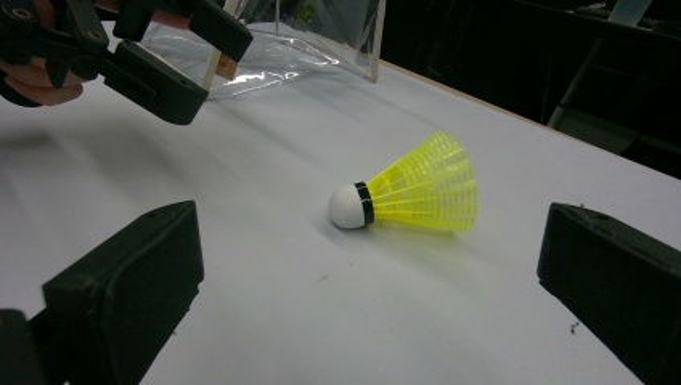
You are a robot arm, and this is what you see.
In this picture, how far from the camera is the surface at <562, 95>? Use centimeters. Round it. 149 centimeters
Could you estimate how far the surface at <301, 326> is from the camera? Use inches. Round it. 6 inches
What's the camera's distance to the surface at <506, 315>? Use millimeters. 182 millimeters
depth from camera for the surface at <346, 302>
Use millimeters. 172 millimeters
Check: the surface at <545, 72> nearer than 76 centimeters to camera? no
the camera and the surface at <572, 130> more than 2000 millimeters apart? no
